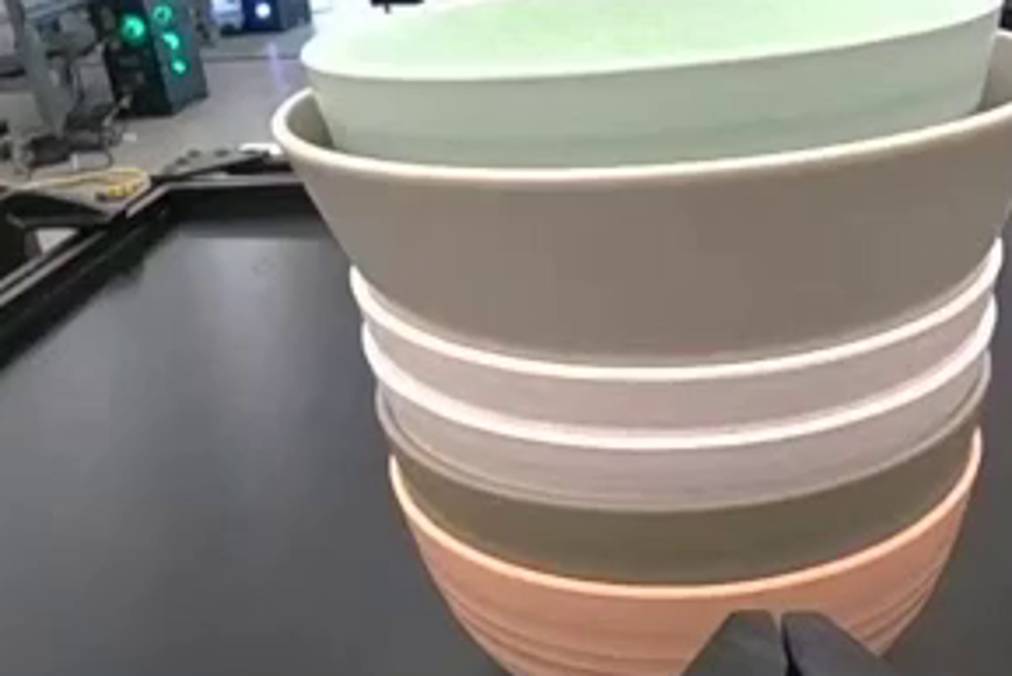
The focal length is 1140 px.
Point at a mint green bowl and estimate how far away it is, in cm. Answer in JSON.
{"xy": [656, 71], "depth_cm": 18.5}
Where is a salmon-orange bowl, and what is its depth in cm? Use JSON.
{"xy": [593, 639], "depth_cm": 22.8}
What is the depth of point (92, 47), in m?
4.771
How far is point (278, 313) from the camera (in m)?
0.593
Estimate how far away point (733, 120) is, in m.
0.190
